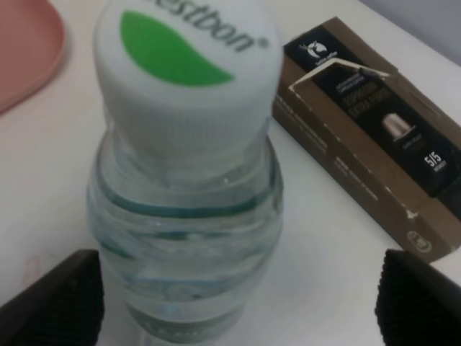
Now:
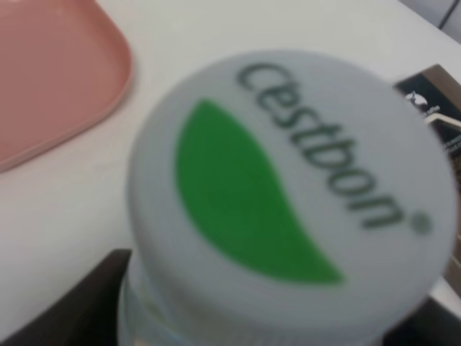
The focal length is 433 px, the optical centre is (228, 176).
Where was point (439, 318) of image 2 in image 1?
on the gripper
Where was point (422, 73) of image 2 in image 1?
[322, 25]
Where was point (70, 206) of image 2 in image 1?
[19, 162]
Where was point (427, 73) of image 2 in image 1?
[326, 24]
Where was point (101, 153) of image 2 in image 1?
[43, 115]
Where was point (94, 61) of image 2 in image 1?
[29, 33]
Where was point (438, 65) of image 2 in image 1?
[336, 18]
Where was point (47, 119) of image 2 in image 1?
out of view
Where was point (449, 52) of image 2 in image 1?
[351, 10]
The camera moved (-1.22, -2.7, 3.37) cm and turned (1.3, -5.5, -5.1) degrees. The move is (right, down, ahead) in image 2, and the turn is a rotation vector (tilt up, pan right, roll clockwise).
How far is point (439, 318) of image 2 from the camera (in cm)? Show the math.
Same point in image 1: it moves with the camera, so can't triangulate
Estimated depth ~ 8.4 cm
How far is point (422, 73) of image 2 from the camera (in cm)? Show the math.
Same point in image 1: (322, 25)
Lens distortion: small
Corrected for the turn = (322, 25) rotated by (-1.3, 5.5, 5.1) degrees = (379, 43)
Shift in x = 379 - 422 = -43 px
Pixels from centre = 379 - 228 = 151 px
Depth = (focal length * move right - pixels from centre * move ahead) / shift = (433 * (-1.22) - 151 * 3.37) / (-43) = (-528.26 - 508.87) / (-43) = -1037.13 / (-43) = 24.1 cm
